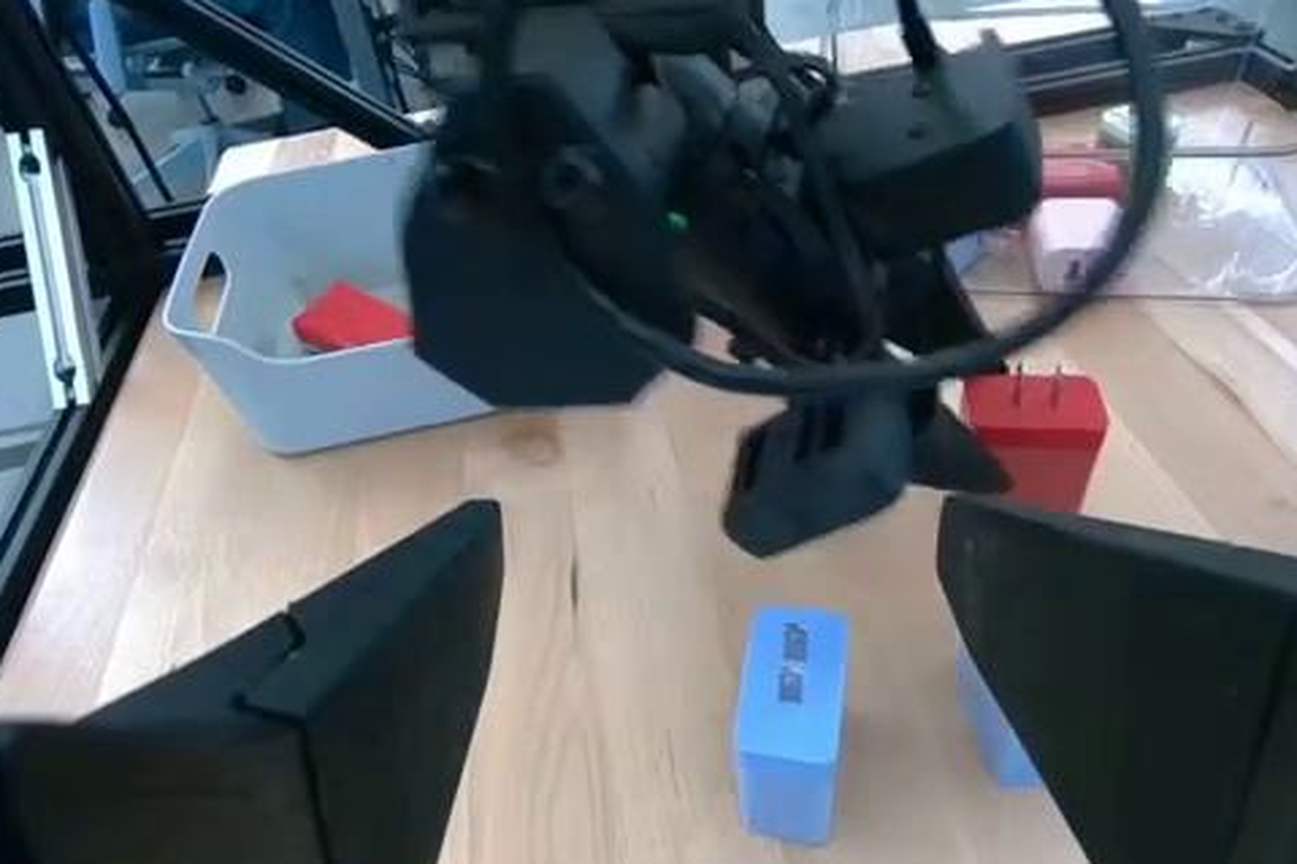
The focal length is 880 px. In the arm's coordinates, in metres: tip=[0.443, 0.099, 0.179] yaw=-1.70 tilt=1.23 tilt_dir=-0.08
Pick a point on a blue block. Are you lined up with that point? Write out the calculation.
Blue block: pixel (794, 686)
Where the gripper would land if lowered vertically: below the image
Error right in the image ≈ 0.010 m
Error up in the image ≈ 0.061 m
Image right, in the arm's axes = (cos(yaw), sin(yaw)) = (cos(-1.70), sin(-1.70)) = (-0.129, -0.992)
Image up, in the arm's axes = (-sin(yaw), cos(yaw)) = (0.992, -0.129)
Move = error right * image right + error up * image up = 0.010 * (-0.129, -0.992) + 0.061 * (0.992, -0.129) = (0.059, -0.018) m
Goal = tip + move = (0.443, 0.099) + (0.059, -0.018) = (0.502, 0.081) m
Length of the move = sqrt(0.059^2 + (-0.018)^2) = 0.062 m
Lined up (within 0.02 m)? 0.062 >= 0.02, so no
